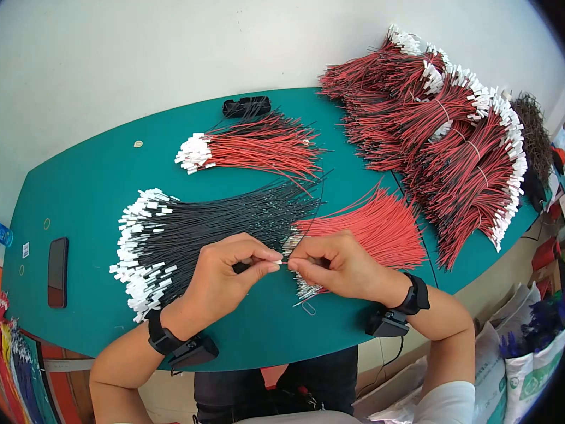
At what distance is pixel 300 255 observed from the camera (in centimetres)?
24.0

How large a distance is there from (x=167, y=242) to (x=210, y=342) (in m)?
0.16

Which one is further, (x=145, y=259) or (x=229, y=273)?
(x=145, y=259)

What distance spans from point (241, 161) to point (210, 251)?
21.4cm

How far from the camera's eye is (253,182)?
37.9 cm

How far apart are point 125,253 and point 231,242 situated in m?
0.20

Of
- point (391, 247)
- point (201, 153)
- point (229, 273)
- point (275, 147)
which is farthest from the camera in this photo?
point (275, 147)

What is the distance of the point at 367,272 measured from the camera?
0.21 m

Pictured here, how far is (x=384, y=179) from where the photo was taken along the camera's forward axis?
1.288ft

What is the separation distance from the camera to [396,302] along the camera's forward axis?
22.3cm

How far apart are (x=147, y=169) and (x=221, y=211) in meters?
0.20

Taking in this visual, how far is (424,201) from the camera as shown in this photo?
0.36 meters

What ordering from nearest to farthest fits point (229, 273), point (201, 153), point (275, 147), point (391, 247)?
1. point (229, 273)
2. point (391, 247)
3. point (201, 153)
4. point (275, 147)

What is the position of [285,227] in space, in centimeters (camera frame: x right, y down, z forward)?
(0.4, 2.3, 33.0)

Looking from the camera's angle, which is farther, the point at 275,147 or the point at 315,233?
the point at 275,147

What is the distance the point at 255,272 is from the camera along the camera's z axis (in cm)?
23.5

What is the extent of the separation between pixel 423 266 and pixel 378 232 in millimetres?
114

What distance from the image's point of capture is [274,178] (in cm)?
38.5

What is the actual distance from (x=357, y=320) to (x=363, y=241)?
4.73 inches

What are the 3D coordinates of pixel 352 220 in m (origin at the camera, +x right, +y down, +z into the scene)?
(0.114, 0.014, 0.343)

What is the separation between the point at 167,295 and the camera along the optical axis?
26.1 cm

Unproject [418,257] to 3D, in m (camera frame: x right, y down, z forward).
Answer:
(0.237, 0.079, 0.317)

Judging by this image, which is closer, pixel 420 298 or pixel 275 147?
pixel 420 298
